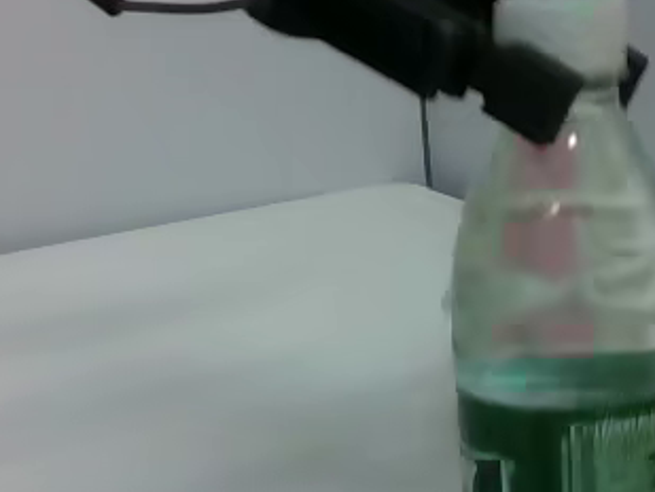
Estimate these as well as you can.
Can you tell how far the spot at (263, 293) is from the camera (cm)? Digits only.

72.0

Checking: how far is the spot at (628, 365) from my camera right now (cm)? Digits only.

30.0

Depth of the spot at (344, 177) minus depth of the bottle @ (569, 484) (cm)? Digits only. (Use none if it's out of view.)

63.7

